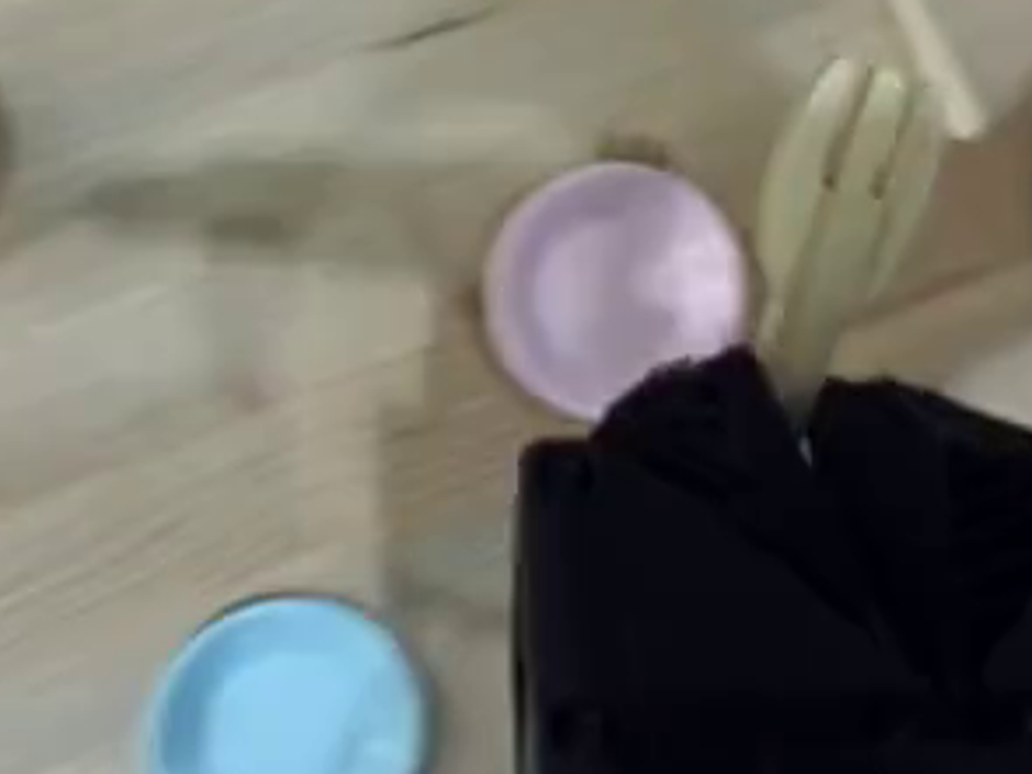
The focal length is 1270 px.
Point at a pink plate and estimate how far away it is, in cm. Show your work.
Pixel: (617, 260)
Opposite edges: (493, 344), (723, 217)
Size in the image = sqrt((723 - 493)^2 + (344 - 217)^2) = 263 px
Physical size: about 8.2 cm
Depth = focal length * physical size / size in the image = 1270 * 8.2 / 263 = 39.6 cm
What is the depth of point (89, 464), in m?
0.372
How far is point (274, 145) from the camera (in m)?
0.384
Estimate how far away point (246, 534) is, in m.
0.379
